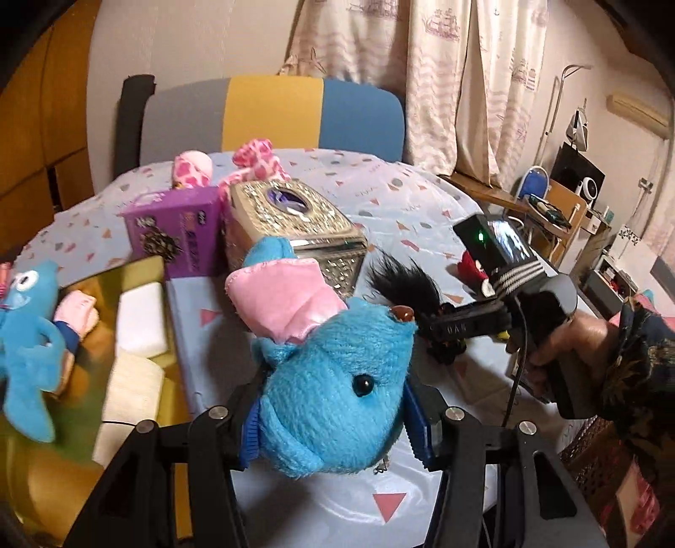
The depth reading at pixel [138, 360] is 16.1 cm.
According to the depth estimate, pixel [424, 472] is 16.3 cm from the camera.
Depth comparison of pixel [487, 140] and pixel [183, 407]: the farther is pixel [487, 140].
